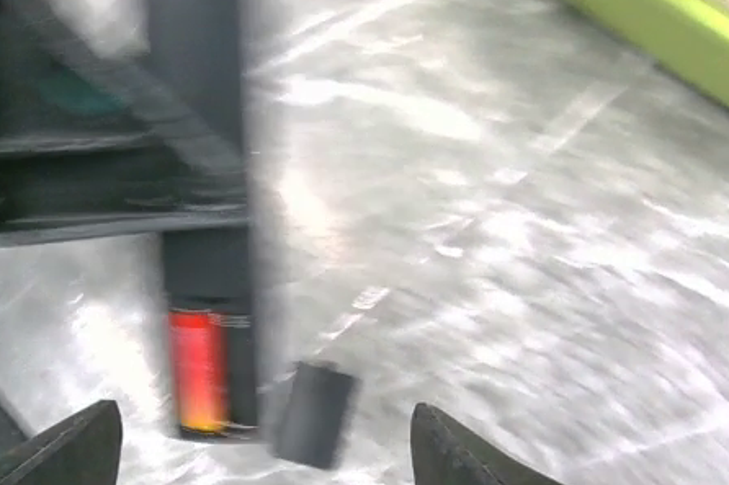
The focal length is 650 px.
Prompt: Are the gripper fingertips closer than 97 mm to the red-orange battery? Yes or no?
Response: yes

